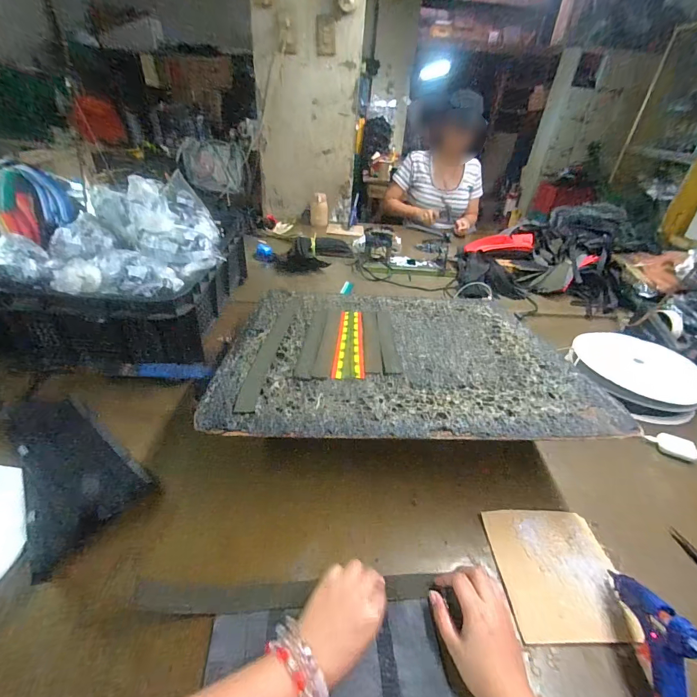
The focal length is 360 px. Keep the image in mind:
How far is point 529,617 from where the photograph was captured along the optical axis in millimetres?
434

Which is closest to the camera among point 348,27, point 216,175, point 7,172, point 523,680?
point 523,680

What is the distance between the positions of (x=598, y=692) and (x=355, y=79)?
6.302 ft

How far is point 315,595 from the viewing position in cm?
38.8

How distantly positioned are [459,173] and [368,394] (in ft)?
5.548

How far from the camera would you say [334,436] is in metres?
0.449

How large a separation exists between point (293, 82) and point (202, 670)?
1862mm

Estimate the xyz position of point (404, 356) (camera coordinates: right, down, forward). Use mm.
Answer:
(96, 14, 618)

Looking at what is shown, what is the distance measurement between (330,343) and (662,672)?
1.842 feet

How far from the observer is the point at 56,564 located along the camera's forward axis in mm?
444

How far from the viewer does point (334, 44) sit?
145.9cm

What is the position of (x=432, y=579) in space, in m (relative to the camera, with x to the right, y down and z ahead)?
(0.106, 0.290, 0.458)

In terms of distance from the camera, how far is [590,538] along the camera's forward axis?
0.517m

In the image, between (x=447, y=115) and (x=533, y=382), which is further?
(x=447, y=115)

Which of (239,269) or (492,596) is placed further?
(239,269)

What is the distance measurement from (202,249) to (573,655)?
34.67 inches

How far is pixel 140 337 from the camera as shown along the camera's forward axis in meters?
0.703

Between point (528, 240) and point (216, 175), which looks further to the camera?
point (216, 175)

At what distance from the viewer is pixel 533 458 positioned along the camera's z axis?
635 millimetres

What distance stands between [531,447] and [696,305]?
69.8 cm

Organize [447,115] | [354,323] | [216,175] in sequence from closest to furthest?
1. [354,323]
2. [447,115]
3. [216,175]

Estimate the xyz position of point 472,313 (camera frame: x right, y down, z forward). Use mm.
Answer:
(279, -78, 819)

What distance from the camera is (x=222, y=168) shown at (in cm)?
212.9
